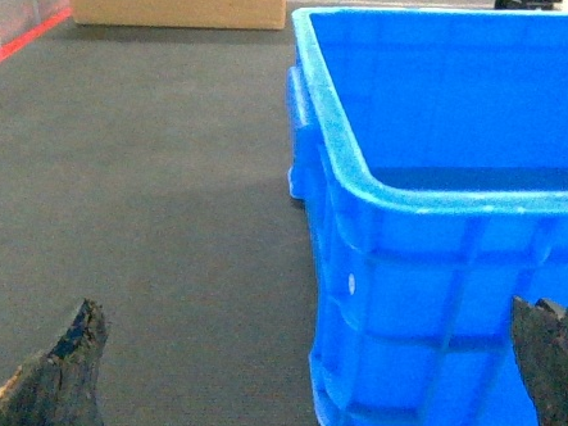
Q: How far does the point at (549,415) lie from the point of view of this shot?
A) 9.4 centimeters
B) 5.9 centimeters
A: A) 9.4 centimeters
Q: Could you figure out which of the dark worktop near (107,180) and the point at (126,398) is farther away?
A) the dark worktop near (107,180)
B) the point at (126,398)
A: A) the dark worktop near (107,180)
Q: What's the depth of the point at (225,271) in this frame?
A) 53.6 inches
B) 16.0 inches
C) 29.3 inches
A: B) 16.0 inches
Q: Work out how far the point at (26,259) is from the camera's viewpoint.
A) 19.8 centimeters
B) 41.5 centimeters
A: B) 41.5 centimeters
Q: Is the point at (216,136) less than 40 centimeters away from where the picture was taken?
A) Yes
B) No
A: B) No
